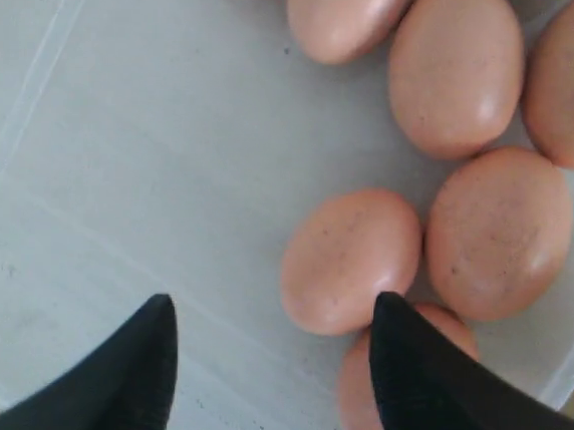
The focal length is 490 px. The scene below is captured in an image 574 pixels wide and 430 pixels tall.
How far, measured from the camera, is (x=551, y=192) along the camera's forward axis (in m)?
0.150

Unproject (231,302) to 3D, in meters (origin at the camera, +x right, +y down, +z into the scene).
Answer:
(-0.025, 0.039, 0.222)

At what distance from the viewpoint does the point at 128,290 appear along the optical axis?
0.232 metres

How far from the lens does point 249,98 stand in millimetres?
212

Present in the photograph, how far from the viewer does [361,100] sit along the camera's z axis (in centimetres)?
20.2

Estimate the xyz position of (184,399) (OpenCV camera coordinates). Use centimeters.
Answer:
(-4.7, 8.5, 23.1)

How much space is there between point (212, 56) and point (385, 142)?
0.276 feet

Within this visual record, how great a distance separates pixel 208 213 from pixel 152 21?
3.55 inches

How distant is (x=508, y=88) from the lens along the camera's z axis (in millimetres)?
155

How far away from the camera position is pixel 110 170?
9.04 inches

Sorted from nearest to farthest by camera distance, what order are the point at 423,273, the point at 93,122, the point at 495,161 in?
the point at 495,161 < the point at 423,273 < the point at 93,122

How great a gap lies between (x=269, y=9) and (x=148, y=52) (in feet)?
0.192

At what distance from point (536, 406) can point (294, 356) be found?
14.8 cm

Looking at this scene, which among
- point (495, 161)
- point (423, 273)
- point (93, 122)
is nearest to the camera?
point (495, 161)

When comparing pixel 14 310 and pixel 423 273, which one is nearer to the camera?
pixel 423 273

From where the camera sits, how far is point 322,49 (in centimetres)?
17.5

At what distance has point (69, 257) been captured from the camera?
0.781 feet

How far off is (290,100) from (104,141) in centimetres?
9.0

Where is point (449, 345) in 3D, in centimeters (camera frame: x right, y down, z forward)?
(3.0, 2.4, 9.5)

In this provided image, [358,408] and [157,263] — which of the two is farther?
[157,263]

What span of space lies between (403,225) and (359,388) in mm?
59

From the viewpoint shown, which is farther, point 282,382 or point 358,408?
point 282,382

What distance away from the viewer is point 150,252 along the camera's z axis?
0.229m
